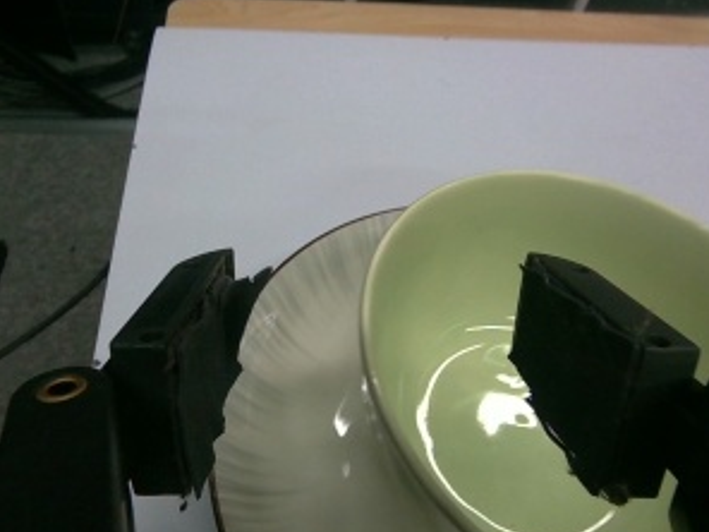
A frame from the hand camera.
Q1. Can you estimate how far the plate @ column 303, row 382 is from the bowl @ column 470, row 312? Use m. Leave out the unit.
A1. 0.065

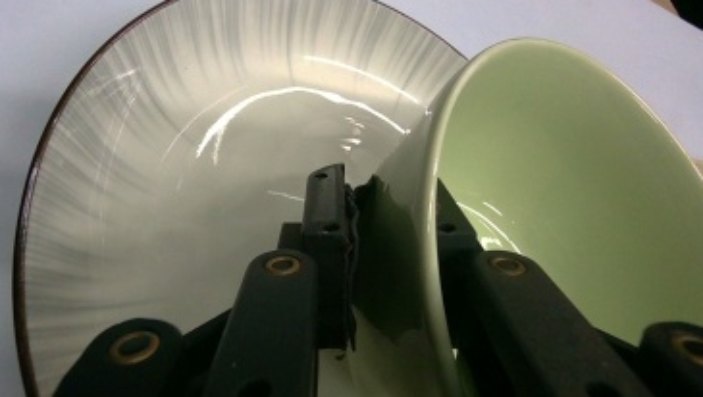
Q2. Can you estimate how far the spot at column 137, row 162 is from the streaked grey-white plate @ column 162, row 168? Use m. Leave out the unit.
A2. 0.008

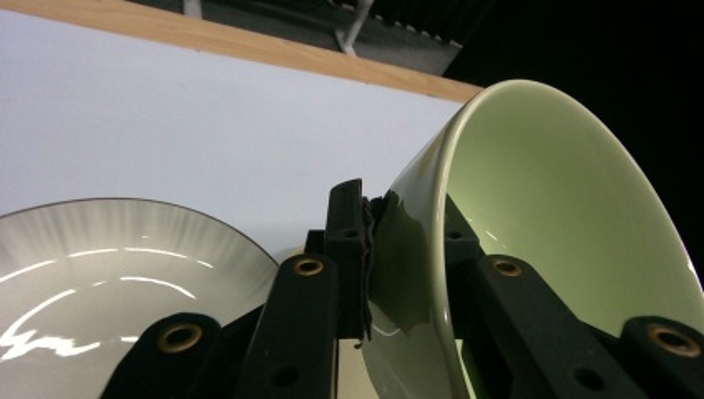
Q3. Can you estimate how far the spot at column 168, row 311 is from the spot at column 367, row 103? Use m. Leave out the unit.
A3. 0.315

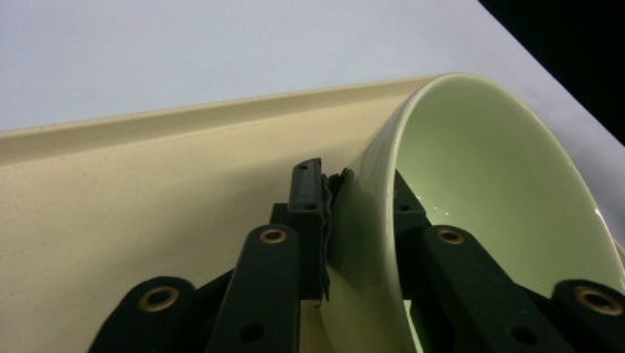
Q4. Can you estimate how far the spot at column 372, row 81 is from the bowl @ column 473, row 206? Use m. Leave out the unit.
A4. 0.147

